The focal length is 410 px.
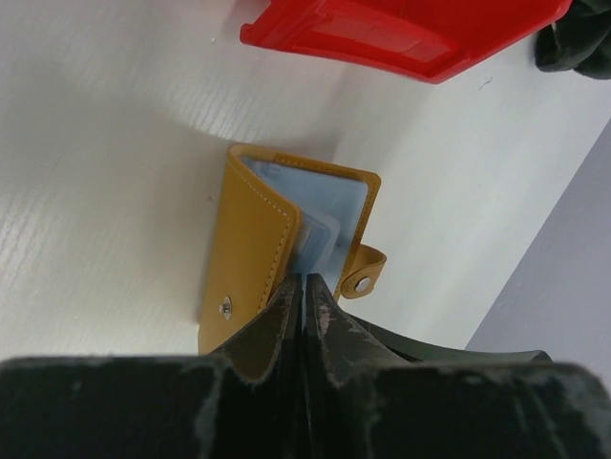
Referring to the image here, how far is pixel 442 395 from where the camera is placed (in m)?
0.031

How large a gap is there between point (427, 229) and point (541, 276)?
1.302ft

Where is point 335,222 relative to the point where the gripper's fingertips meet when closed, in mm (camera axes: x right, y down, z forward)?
(12, -22, 2)

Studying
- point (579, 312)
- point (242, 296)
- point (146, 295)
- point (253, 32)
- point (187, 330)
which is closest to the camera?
point (253, 32)

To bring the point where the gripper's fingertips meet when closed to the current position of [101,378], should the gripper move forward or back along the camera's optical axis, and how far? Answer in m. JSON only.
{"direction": "back", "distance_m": 0.117}

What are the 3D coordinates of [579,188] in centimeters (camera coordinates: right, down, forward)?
(42.8, -6.3, 63.5)

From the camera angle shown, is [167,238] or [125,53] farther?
[167,238]

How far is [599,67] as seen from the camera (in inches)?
12.69

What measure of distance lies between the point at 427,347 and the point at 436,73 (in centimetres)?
13.0

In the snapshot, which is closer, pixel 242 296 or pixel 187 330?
pixel 242 296

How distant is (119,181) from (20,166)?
0.033 meters

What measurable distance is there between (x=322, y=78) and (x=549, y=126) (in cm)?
34.6

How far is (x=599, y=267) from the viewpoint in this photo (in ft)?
1.961

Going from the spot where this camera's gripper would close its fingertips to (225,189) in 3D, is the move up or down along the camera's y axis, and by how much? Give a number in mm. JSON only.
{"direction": "up", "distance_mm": 36}

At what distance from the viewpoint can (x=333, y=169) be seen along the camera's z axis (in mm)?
203

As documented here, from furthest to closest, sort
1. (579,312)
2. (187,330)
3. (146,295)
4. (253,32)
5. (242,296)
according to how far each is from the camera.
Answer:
(579,312), (187,330), (146,295), (242,296), (253,32)

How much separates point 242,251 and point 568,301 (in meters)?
0.617

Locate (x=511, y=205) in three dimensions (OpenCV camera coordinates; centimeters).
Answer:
(23.5, -2.8, 46.8)

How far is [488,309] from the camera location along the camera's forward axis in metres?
0.608

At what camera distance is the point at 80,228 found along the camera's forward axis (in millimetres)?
160

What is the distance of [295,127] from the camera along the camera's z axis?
207 mm

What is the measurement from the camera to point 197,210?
0.191 m

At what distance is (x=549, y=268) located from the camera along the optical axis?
2.082ft

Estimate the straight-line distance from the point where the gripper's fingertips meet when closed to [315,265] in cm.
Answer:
0.8

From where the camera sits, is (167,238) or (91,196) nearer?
(91,196)

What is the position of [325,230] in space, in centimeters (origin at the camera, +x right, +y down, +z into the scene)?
(0.7, 0.1, 14.7)

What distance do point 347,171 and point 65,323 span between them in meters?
0.143
